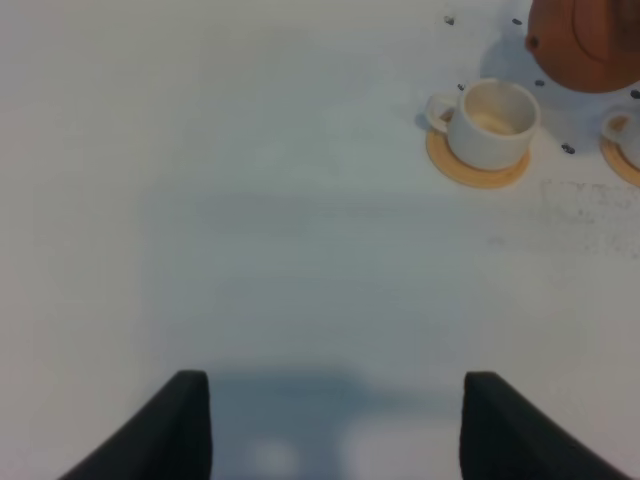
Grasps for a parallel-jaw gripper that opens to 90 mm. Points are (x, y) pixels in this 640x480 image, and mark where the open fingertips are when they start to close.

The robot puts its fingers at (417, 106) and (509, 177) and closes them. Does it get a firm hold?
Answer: Yes

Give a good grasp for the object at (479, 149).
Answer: [[416, 132], [538, 141]]

